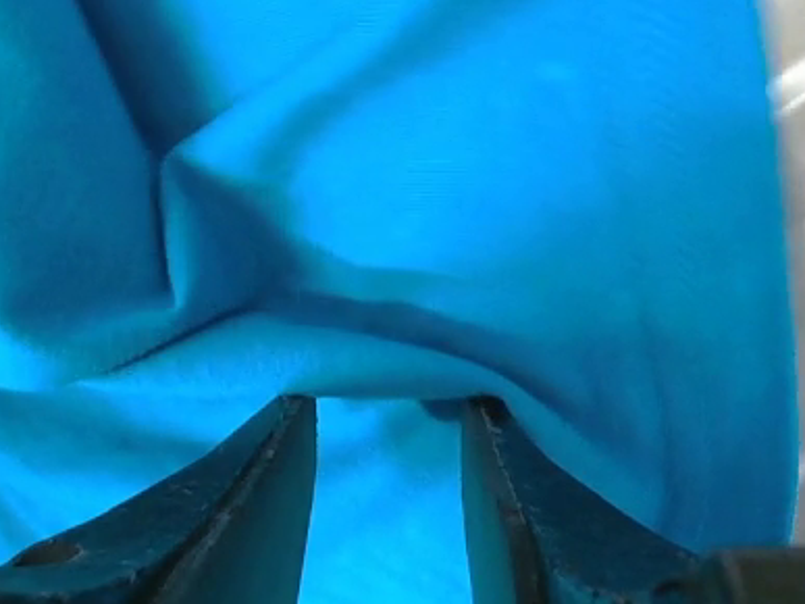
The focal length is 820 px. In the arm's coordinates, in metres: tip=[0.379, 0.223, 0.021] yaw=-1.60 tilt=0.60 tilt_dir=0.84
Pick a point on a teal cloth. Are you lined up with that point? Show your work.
Teal cloth: pixel (165, 119)
Going straight down, the gripper lands at: (389, 403)
Error right in the picture ≈ -0.046 m
Error up in the picture ≈ 0.047 m
Picture right, in the arm's axes = (cos(yaw), sin(yaw)) = (cos(-1.60), sin(-1.60)) = (-0.029, -1.000)
Picture up, in the arm's axes = (-sin(yaw), cos(yaw)) = (1.000, -0.029)
Move = error right · picture right + error up · picture up = -0.046 · (-0.029, -1.000) + 0.047 · (1.000, -0.029) = (0.048, 0.045) m
Target = tip + move = (0.379, 0.223) + (0.048, 0.045) = (0.427, 0.268) m
Length of the move = √(0.048² + 0.045²) = 0.066 m
Lined up (within 0.02 m)? 0.066 ≥ 0.02, so no
